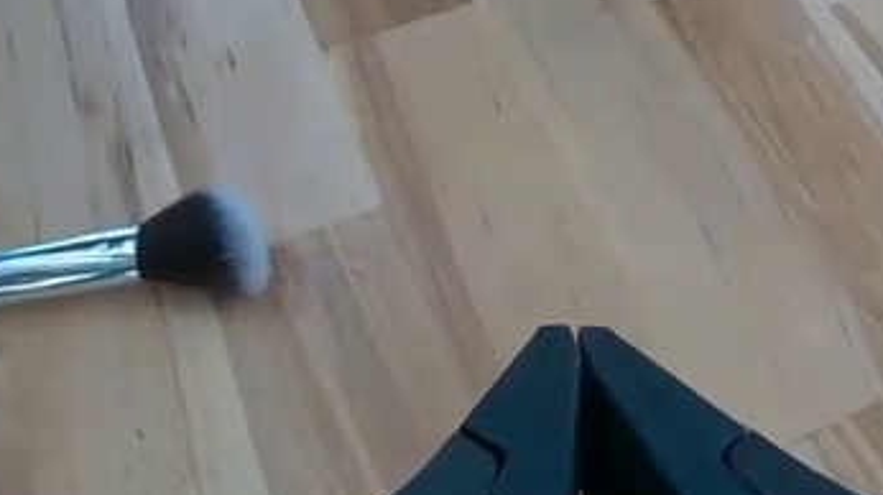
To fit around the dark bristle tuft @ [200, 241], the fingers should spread 0.03 m.
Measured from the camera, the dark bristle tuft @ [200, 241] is 0.18 m away.
